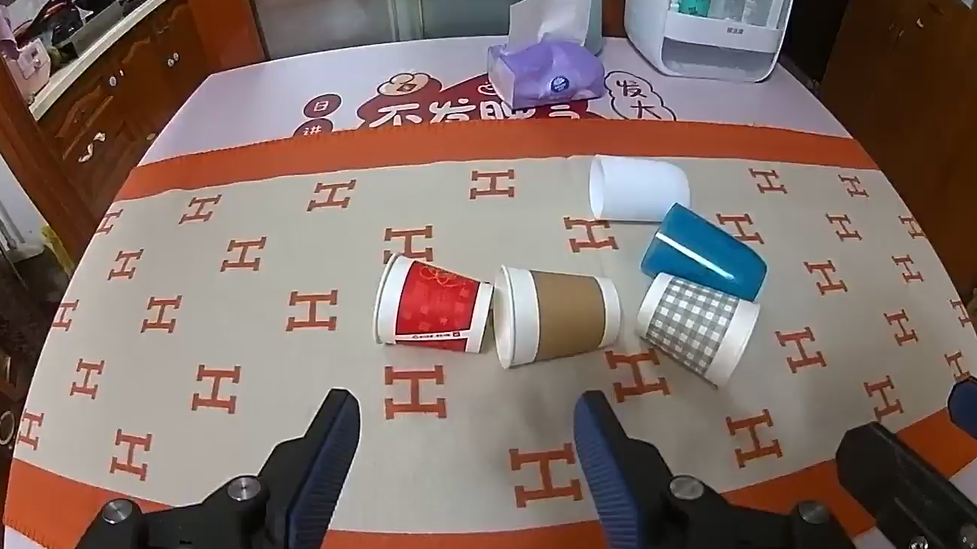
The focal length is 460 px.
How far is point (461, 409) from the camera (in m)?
0.340
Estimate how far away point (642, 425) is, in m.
0.323
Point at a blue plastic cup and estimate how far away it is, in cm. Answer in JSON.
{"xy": [690, 248], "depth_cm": 35.7}
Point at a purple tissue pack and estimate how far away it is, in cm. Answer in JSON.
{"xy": [548, 72], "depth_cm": 55.8}
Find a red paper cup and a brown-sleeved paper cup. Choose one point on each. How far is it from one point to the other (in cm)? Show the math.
Red paper cup: at (428, 306), depth ~ 32.9 cm
Brown-sleeved paper cup: at (544, 316), depth ~ 31.8 cm
Offset across the image ~ 8.2 cm
Depth offset = 32.9 - 31.8 = 1.1 cm
Total distance = sqrt(offset across the image**2 + depth offset**2) = sqrt(8.2**2 + 1.1**2) = 8.3 cm
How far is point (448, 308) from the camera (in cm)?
33.0
